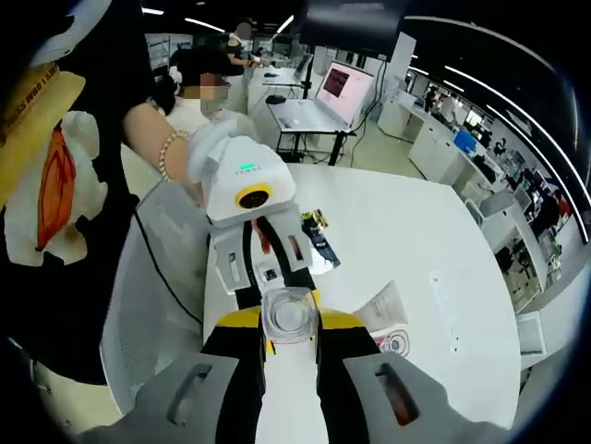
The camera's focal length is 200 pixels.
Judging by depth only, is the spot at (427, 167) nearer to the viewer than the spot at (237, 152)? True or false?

False

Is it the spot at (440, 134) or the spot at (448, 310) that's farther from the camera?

The spot at (440, 134)

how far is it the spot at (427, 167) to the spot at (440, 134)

55 cm

